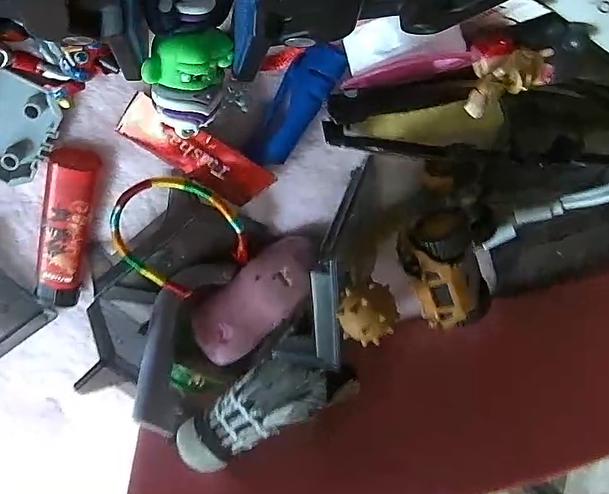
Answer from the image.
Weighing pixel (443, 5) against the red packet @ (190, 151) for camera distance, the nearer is pixel (443, 5).
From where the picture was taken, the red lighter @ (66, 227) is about 0.204 meters away.
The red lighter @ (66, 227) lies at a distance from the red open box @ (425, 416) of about 0.164 meters.
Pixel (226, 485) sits 0.230 meters from the camera.
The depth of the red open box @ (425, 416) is 0.227 meters.
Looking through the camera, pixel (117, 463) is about 0.367 meters away.
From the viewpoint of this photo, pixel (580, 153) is 0.174 meters away.
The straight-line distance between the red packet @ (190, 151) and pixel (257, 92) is 0.030 meters.
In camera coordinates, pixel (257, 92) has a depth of 0.183 meters.
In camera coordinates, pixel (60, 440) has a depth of 0.343 meters.
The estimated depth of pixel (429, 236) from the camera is 0.174 meters.
